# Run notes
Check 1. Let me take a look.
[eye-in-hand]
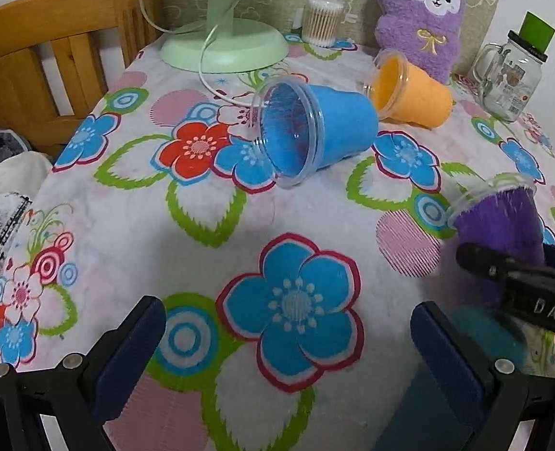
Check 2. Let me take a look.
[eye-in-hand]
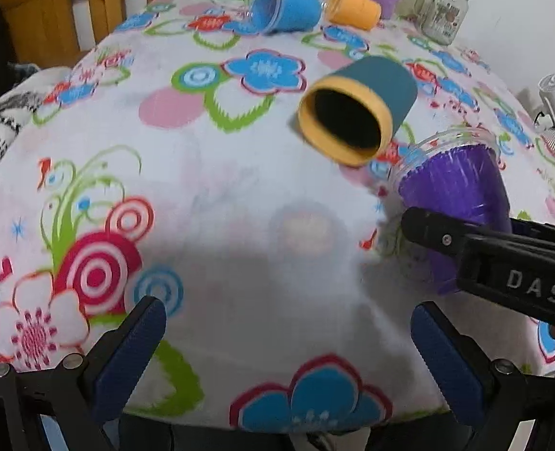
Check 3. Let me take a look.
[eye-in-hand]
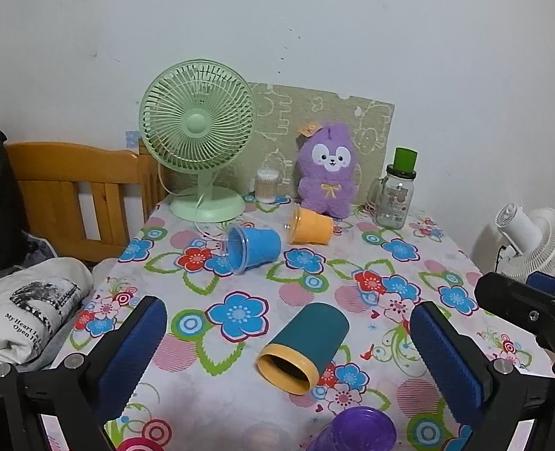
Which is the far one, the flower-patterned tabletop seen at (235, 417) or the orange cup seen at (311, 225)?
The orange cup.
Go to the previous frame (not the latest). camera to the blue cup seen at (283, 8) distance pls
10.7 inches.
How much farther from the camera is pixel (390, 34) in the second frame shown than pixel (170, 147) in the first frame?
6.8 inches.
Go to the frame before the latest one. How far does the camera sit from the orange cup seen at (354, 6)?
13.3 inches.
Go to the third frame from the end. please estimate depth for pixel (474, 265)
6.0 inches.
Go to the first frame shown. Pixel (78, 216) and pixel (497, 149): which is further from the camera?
Pixel (497, 149).
